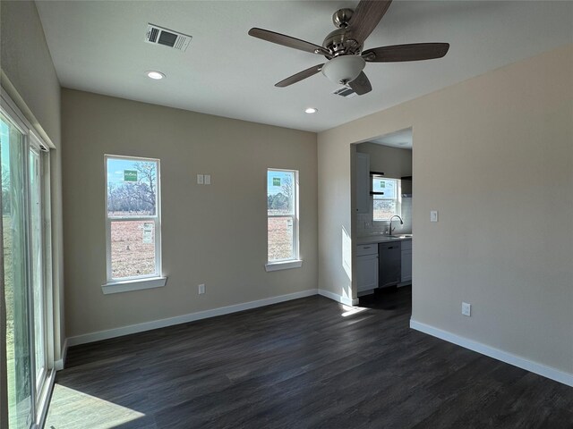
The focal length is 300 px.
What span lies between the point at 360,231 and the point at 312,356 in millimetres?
3139

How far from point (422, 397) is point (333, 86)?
2881mm

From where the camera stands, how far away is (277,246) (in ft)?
15.2

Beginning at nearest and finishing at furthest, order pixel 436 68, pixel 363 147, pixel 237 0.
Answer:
pixel 237 0 → pixel 436 68 → pixel 363 147

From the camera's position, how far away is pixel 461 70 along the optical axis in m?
2.75

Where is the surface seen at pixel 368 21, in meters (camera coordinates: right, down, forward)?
(0.46, -1.08, 1.65)

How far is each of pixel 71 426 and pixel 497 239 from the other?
147 inches

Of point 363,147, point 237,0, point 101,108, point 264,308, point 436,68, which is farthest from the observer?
point 363,147

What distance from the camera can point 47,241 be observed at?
2.51 meters

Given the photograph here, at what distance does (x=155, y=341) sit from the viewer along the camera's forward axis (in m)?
3.24

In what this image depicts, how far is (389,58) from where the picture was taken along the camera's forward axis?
200 centimetres

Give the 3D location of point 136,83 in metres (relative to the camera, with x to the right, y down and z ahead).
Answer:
(-1.51, -1.32, 2.97)

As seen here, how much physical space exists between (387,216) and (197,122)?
410 cm

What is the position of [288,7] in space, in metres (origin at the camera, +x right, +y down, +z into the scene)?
(0.01, -1.32, 1.89)

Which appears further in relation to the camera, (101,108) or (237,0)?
(101,108)

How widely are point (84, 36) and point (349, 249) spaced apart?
12.3 ft

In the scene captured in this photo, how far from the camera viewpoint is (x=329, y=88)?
3.10m

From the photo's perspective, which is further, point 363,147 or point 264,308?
point 363,147

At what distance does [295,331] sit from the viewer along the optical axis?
3.49 meters

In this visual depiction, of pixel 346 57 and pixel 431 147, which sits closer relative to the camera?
pixel 346 57

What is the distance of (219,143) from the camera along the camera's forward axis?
4.02m

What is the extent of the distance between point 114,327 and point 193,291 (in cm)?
93

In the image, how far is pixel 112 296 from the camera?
10.9 feet
